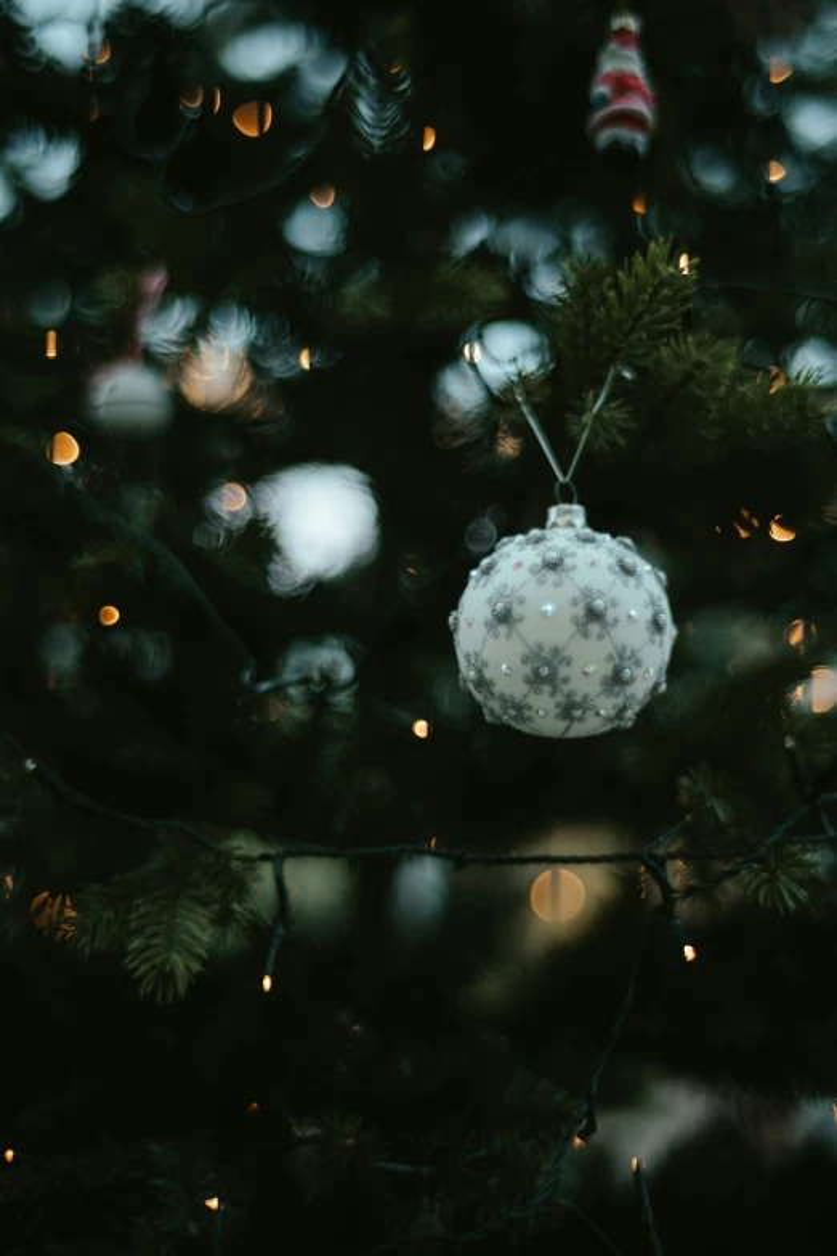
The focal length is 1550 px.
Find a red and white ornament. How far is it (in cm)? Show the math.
Position in the image: (621, 92)
Edge pixels: (621, 146), (622, 13)
Apparent span = √((622 − 621)² + (146 − 13)²) = 133 px
True span ≈ 9.5 cm
Depth = focal length × true span ÷ apparent span = 1550 × 9.5 ÷ 133 = 110.7 cm
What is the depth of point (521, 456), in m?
1.16
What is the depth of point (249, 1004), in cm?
112.6
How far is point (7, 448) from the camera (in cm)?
108.0
